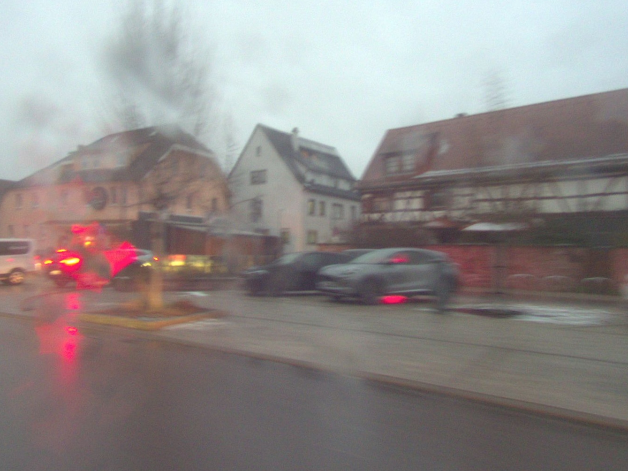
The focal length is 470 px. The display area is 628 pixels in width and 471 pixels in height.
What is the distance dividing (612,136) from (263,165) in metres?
27.6

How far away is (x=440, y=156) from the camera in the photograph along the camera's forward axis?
3195 centimetres

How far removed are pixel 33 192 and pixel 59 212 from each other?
399 centimetres

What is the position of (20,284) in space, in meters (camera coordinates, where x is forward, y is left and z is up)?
(18.70, 12.51, -2.01)

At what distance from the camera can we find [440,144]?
108ft

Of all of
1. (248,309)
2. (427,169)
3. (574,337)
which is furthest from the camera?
(427,169)

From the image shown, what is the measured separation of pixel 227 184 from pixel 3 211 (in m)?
32.3

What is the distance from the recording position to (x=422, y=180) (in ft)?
100

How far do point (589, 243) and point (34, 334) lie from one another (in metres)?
24.1

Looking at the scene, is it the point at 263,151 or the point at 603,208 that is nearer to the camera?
the point at 603,208

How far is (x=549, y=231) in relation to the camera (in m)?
21.5

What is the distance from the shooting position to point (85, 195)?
114 ft

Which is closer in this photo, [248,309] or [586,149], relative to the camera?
[248,309]

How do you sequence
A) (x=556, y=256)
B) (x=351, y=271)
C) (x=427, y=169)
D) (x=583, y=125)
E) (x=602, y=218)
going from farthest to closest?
(x=427, y=169) → (x=583, y=125) → (x=602, y=218) → (x=556, y=256) → (x=351, y=271)

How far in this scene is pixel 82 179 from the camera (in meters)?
35.1

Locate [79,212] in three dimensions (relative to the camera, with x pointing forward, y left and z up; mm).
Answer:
(34603, 18241, 1747)

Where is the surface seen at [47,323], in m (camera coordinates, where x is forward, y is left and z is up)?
(9.74, 5.90, -1.90)

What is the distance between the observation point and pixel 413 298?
13.3 metres

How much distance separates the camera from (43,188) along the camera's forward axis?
117 ft

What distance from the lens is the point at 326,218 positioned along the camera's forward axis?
152ft

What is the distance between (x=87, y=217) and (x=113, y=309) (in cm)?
2712

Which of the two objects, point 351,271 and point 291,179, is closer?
point 351,271

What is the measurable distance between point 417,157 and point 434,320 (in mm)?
22948
